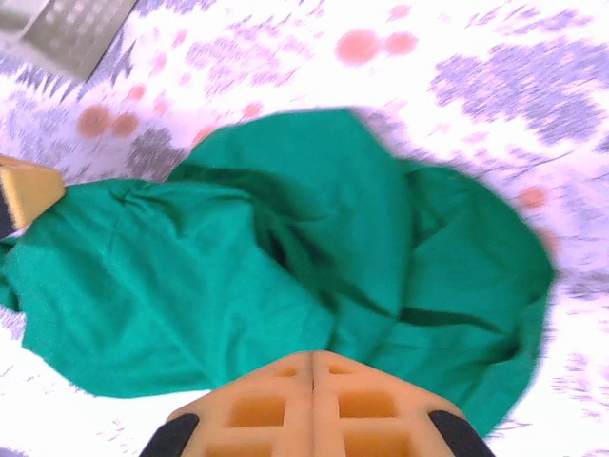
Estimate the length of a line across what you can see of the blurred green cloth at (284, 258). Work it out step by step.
True size ~ 34.7 cm
Opposite edges: (26, 231), (549, 287)
Size in pixels = sqrt((549 - 26)**2 + (287 - 231)**2) = 526 px
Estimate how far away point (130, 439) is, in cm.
30.5
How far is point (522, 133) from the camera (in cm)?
31.0
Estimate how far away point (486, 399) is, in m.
0.248
